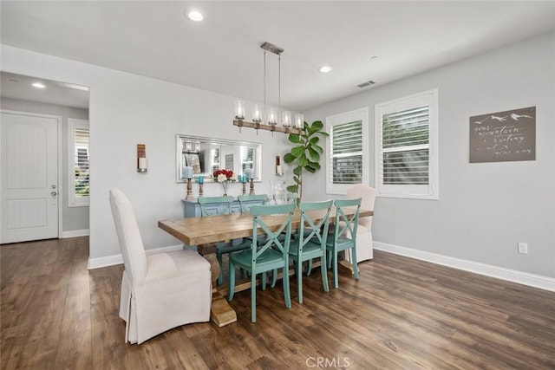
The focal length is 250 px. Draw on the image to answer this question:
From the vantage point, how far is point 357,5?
226 cm

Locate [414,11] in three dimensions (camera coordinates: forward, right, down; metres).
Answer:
(2.35, 1.29, -1.63)

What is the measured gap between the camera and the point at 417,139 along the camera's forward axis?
12.5 feet

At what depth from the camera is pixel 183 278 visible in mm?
2025

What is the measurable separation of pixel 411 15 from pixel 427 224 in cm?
275

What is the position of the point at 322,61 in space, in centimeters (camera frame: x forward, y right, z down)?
(333, 60, -166)

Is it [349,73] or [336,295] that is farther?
[349,73]

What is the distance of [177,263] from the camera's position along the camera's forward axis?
2.09 meters

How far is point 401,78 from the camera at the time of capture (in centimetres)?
393

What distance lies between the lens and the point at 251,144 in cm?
502

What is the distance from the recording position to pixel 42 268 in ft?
11.1

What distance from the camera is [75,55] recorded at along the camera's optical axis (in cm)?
313

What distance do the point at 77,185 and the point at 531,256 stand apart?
755 cm

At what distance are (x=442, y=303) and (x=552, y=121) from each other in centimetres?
231

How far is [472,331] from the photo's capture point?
1976mm

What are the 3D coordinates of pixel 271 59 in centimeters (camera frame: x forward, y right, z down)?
(328, -7, -166)

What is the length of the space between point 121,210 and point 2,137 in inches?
191

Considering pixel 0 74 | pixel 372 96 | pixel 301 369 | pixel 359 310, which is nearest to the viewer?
pixel 301 369

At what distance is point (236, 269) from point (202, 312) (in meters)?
1.29

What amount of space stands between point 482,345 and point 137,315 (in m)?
2.52

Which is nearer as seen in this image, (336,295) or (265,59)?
(336,295)

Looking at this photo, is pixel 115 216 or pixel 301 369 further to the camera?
pixel 115 216

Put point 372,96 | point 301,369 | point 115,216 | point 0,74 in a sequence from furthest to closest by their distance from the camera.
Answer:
1. point 372,96
2. point 0,74
3. point 115,216
4. point 301,369
